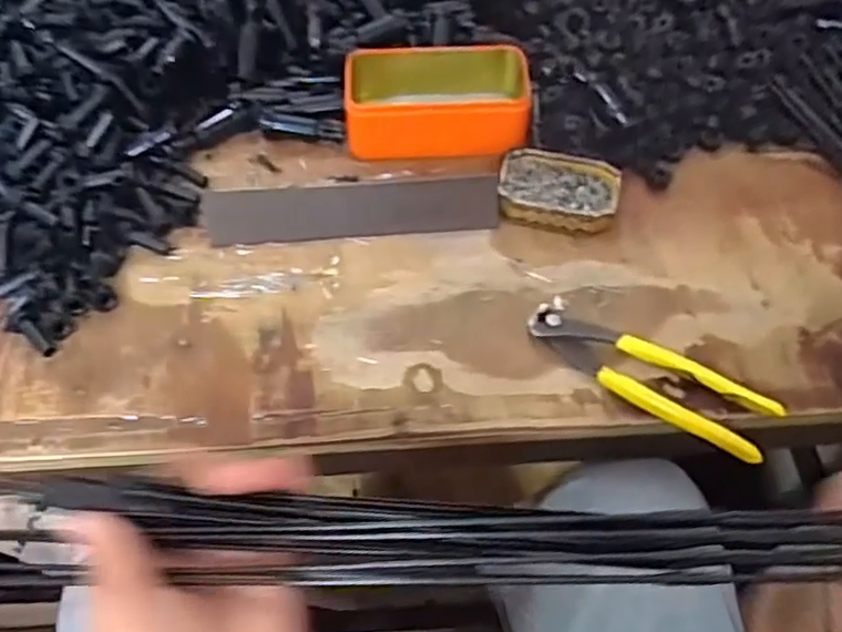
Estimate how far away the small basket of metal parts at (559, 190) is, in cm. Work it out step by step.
Edges: (498, 180), (618, 202)
Actual size across the line of sight ≈ 9.4 cm
Apparent size = √((618 - 498)² + (202 - 180)²) = 122 px
Focal length ≈ 710 px
Distance from the camera = focal length × actual size / apparent size = 710 × 9.4 / 122 = 54.7 cm
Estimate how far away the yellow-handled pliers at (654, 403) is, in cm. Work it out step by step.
Edges: (528, 331), (756, 447)
Actual size across the line of sight ≈ 16.8 cm
Apparent size = √((756 - 528)² + (447 - 331)²) = 256 px
Distance from the camera = focal length × actual size / apparent size = 710 × 16.8 / 256 = 46.6 cm
